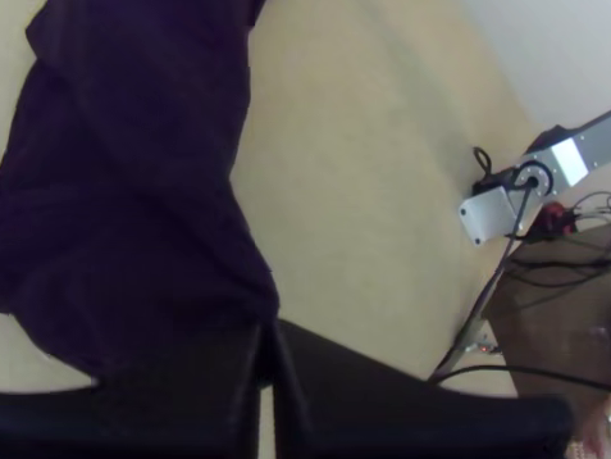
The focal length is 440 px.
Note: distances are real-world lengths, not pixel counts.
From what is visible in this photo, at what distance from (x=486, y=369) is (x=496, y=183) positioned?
214mm

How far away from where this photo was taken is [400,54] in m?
0.513

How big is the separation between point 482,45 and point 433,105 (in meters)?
0.238

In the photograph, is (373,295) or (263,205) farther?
(373,295)

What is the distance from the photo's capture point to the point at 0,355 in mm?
231

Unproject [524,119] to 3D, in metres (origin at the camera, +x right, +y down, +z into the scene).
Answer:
(0.372, -0.179, 0.663)

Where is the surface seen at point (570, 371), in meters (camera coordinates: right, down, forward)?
(0.563, 0.298, 0.776)

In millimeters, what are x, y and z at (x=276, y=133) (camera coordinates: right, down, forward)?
(-25, -84, 384)

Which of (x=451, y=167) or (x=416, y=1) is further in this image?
(x=416, y=1)

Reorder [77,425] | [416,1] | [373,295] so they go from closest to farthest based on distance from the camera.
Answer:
[77,425] → [373,295] → [416,1]

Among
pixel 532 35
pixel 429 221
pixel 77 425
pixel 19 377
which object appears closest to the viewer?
pixel 77 425

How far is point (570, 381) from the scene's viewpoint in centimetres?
76.4

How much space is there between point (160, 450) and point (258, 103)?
0.370m

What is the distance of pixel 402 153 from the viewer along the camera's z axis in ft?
1.535

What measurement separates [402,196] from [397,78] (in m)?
0.150

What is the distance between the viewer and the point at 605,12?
0.983m

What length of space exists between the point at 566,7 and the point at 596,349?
103.2cm

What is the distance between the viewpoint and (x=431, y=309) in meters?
0.440

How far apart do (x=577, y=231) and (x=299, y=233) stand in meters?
0.711

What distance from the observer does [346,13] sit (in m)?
0.478

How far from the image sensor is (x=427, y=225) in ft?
1.522

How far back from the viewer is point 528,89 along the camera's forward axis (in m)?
1.225

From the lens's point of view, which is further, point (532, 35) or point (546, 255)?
point (532, 35)
